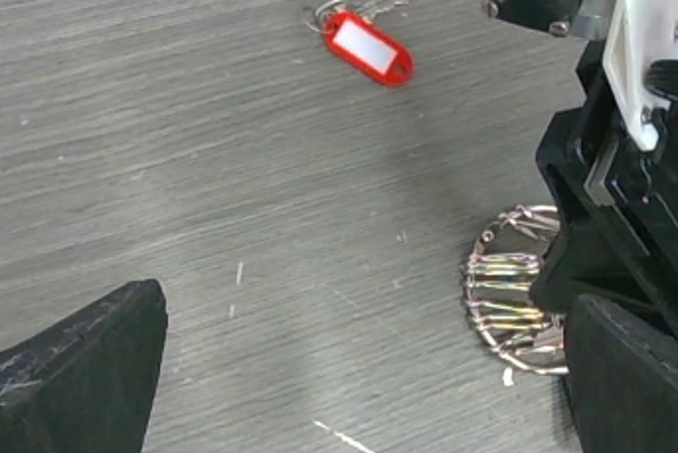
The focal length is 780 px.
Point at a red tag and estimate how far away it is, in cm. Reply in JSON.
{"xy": [354, 38], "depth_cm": 38.2}
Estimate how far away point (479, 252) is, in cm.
38.2
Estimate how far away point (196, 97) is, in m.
0.36
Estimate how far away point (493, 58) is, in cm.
40.3
